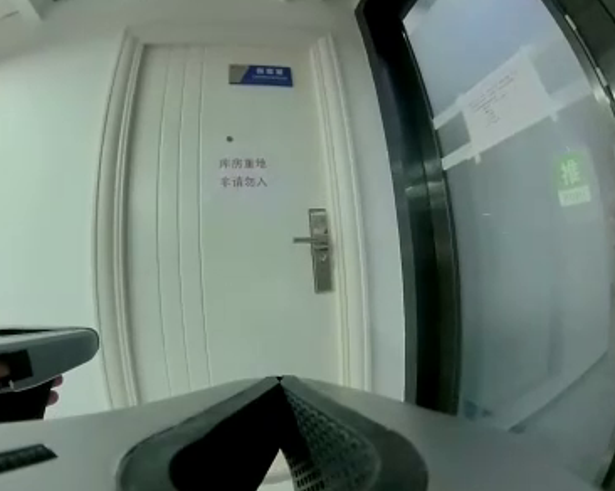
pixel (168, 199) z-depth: 86.2 cm
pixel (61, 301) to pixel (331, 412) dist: 108.0 cm
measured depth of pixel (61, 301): 66.0 cm
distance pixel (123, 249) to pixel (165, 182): 30.1 cm
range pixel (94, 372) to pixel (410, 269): 129.9 cm
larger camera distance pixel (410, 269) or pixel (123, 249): pixel (410, 269)
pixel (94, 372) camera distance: 66.9 cm
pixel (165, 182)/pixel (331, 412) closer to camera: pixel (331, 412)
